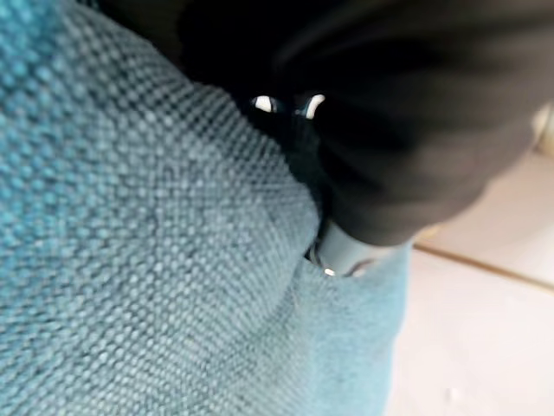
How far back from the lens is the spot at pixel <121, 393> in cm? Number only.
7

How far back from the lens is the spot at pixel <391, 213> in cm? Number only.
7

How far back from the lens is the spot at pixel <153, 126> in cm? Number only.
6

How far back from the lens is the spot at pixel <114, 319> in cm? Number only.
6

